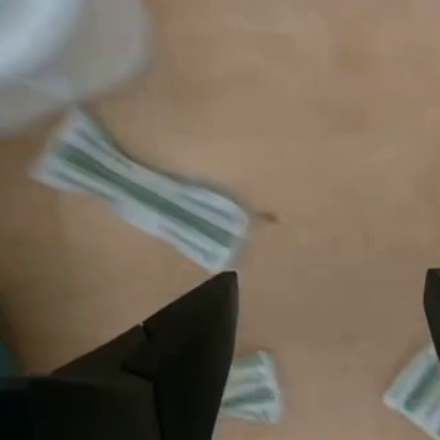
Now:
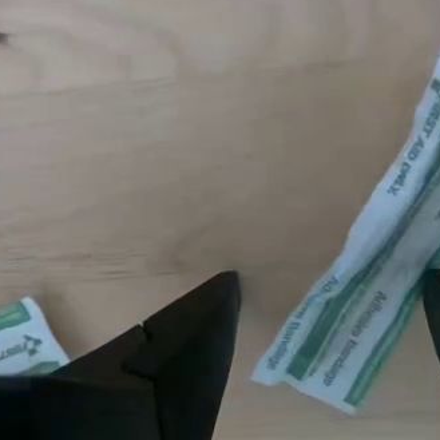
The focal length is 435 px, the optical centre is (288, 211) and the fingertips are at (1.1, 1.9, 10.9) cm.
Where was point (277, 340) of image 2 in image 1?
[395, 383]
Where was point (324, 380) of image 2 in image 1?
[425, 416]
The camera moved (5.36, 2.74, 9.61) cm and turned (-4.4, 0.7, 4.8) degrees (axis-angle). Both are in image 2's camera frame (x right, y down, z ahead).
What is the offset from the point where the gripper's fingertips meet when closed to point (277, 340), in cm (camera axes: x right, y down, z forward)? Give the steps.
Same point in image 1: (395, 383)
Lens distortion: small
Without the rotation = (395, 383) rotated by (4.4, -0.7, -4.8) degrees = (399, 336)
Disparity in x = 399 - 277 = 122 px
Pixels from centre = 399 - 288 = 111 px
Depth = (focal length * move right - pixels from centre * move ahead) / disparity = (435 * 5.36 - 111 * 9.61) / 122 = (2331.6 - 1066.71) / 122 = 1264.89 / 122 = 10.4 cm
Right of the camera = (x - centre x) * depth / focal length = (277 - 288) * 10.4 / 435 = -0.3 cm
Down from the camera = (y - centre y) * depth / focal length = (340 - 211) * 10.4 / 435 = 3.1 cm
Offset = (right, down, depth) - fingertips = (-0.3, 3.1, 10.4) - (1.1, 1.9, 10.9) = (-1.4, 1.2, -0.5) cm
Would the fingertips close on that exact spot? yes
